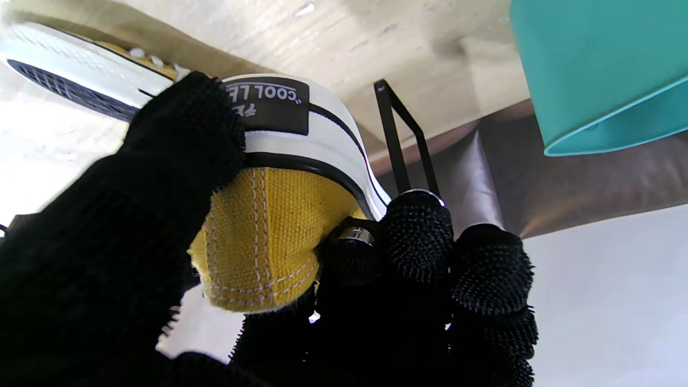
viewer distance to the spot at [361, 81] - 36.6 centimetres
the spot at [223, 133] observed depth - 7.4 centimetres
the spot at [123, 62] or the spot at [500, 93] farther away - the spot at [500, 93]
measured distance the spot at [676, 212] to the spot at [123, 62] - 63.5 centimetres
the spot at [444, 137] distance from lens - 54.6 centimetres
